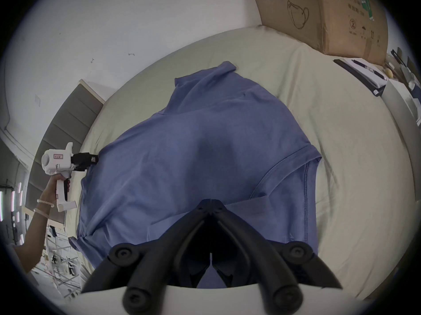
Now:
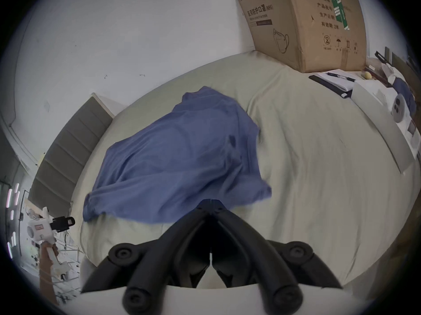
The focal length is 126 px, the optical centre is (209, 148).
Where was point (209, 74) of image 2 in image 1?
[208, 48]
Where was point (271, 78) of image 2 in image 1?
[289, 55]
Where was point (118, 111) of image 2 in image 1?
[109, 95]
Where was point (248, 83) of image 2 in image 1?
[259, 58]
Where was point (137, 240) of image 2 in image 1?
hidden
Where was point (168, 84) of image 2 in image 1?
[159, 62]
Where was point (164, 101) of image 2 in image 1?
[152, 82]
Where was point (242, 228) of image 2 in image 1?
on the gripper
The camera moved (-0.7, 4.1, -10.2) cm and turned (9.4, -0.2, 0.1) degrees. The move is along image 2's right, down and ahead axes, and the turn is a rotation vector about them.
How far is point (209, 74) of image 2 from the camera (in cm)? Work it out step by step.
In image 1: (208, 48)
Lens distortion: too large to triangulate
Depth by eye ≈ 60.5 cm
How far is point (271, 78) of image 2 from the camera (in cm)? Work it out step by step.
In image 1: (289, 55)
Lens distortion: too large to triangulate
Depth by eye ≈ 37.1 cm
